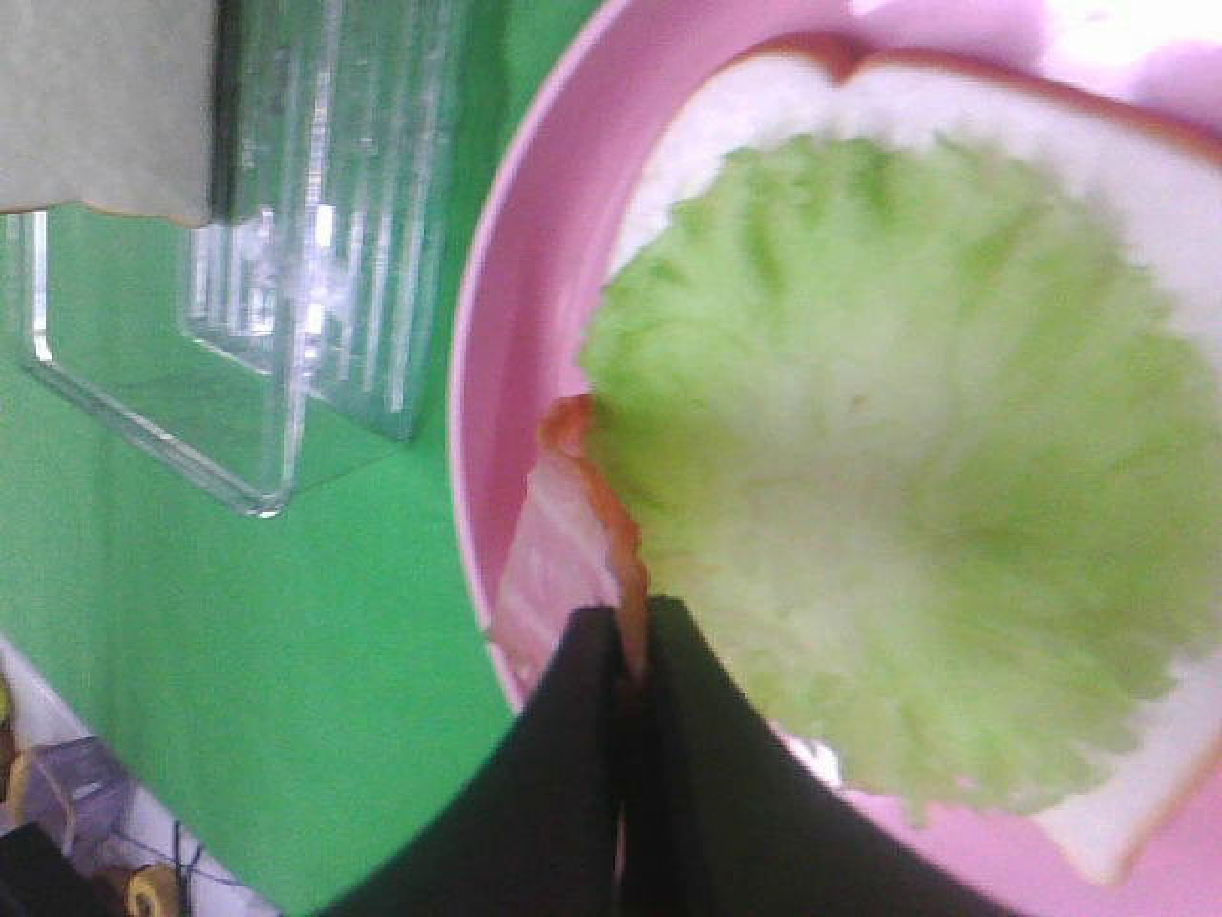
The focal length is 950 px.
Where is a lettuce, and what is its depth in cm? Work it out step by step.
Position in the image: (905, 438)
Endpoints: (700, 196), (1139, 703)
Apparent size = sqrt((1139 - 700)**2 + (703 - 196)**2) = 671 px
Physical size ~ 10.4 cm
Depth = focal length * physical size / apparent size = 950 * 10.4 / 671 = 14.7 cm
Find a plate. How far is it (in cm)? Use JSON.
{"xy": [596, 119], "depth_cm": 18.5}
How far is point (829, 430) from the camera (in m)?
0.16
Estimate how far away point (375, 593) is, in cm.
29.1
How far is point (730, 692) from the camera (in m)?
0.09
